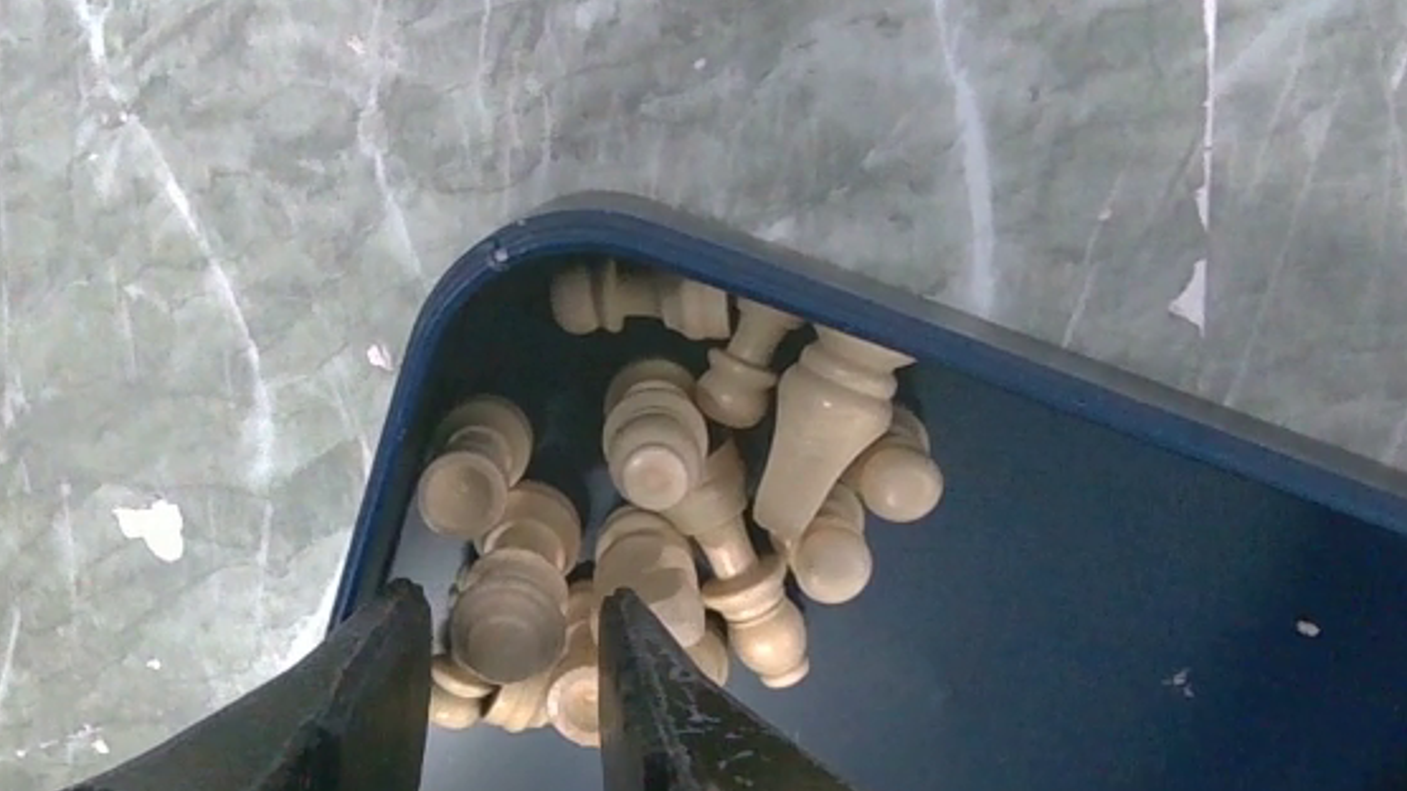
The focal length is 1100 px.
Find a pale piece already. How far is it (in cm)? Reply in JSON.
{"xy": [482, 457], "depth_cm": 15.8}
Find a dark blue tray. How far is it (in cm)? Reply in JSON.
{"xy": [1197, 617], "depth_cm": 18.6}
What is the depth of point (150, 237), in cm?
18.3
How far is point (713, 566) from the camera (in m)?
0.18
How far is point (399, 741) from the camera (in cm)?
12.1
